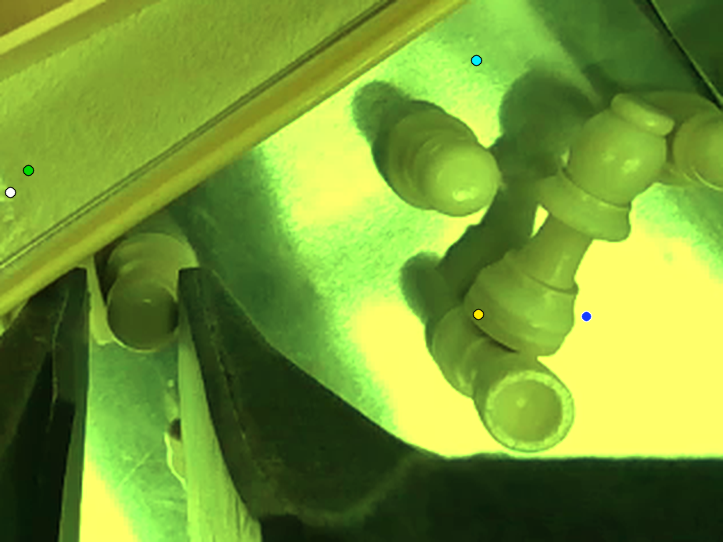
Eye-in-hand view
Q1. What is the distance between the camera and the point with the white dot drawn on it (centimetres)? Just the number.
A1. 17.2

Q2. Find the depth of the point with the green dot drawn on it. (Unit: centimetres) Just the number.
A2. 17.1

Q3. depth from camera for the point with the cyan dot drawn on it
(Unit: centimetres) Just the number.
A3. 17.5

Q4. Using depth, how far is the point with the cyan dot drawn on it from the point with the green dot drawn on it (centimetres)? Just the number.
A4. 8.1

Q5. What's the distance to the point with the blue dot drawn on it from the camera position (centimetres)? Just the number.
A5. 18.7

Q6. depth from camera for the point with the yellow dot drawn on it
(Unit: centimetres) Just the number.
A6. 17.2

